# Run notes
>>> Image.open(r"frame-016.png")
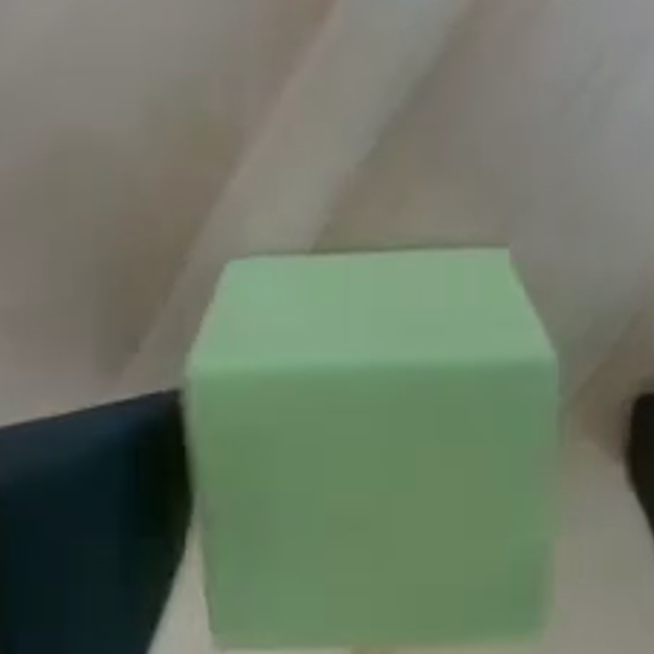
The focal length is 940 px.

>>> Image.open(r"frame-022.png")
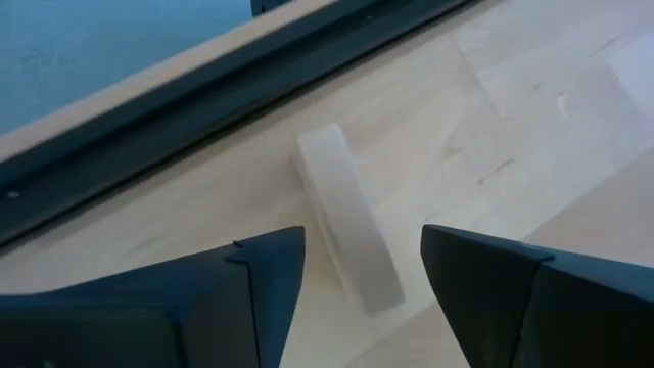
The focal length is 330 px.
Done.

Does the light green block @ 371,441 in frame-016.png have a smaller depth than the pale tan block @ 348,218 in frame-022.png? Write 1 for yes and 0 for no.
1

